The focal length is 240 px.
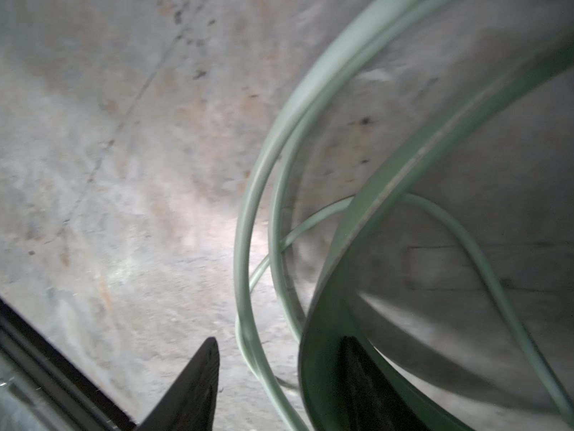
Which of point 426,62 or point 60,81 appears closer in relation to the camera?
point 426,62

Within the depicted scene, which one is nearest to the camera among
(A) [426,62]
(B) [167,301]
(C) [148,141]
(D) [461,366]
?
(A) [426,62]

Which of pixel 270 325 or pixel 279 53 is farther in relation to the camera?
pixel 270 325

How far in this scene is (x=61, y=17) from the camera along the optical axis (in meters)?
0.13

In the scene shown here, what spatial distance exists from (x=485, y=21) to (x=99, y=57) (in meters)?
0.18

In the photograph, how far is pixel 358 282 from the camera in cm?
11.7

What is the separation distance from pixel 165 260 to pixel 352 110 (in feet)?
0.43

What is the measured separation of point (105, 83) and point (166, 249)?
0.10 metres

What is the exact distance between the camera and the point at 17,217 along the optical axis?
18.8 centimetres

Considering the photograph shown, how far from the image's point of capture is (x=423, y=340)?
0.11 metres

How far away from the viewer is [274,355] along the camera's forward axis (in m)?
0.14

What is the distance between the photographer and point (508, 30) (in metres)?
0.08

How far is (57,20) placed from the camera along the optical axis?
13.4 cm

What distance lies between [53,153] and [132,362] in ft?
0.51

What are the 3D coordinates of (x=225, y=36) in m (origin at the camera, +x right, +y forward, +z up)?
(-0.028, 0.108, 0.076)

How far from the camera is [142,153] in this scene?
0.14m

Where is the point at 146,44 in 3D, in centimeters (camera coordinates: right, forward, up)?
(-7.2, 12.1, 8.2)
